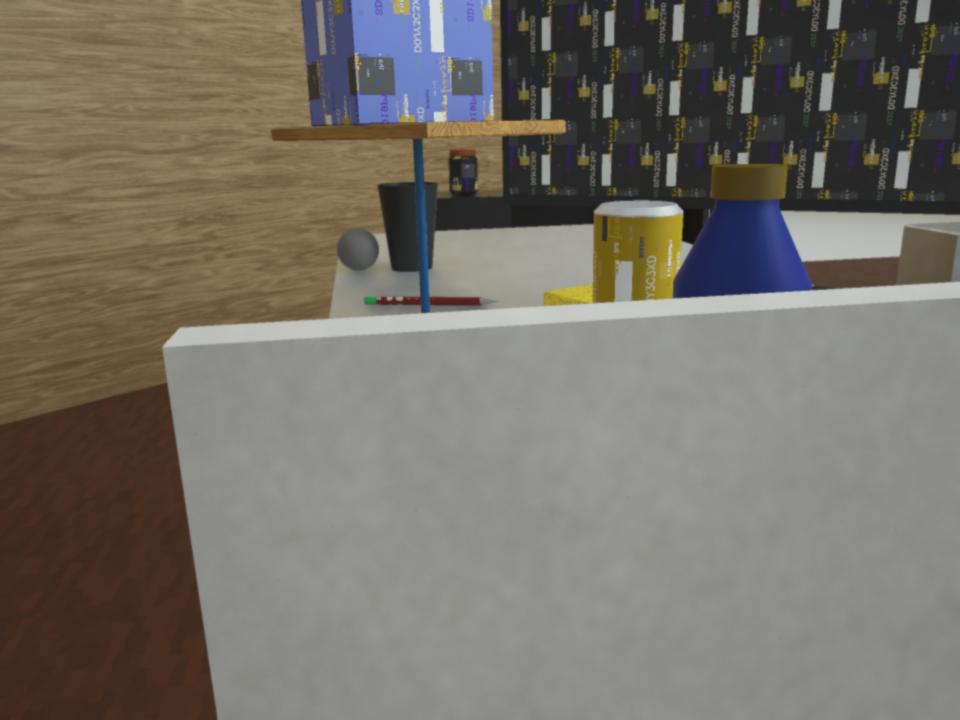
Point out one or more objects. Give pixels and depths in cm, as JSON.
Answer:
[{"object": "ball", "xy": [357, 249], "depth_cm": 101.4}, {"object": "cup", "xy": [405, 223], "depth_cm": 100.2}]

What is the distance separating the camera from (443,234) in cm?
139.0

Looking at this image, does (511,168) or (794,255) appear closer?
(794,255)

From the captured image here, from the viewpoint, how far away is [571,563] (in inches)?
8.92

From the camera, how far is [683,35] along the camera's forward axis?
29.12 inches

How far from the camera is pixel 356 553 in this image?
8.47 inches

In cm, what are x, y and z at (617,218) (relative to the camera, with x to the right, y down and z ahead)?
(8.0, -8.3, 44.9)

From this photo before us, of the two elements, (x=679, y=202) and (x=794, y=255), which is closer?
(x=794, y=255)

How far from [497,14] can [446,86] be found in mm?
4198

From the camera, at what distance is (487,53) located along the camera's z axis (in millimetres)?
460

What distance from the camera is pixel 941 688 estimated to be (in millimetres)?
263

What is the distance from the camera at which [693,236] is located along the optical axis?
1.574 meters

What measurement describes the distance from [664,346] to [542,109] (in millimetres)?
667

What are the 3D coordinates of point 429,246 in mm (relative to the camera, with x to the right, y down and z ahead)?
(-67, -152, 1028)

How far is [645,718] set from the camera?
0.811 feet

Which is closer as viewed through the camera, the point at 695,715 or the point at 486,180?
the point at 695,715

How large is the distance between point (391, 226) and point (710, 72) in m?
0.446

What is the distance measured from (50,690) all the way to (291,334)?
1.595 m
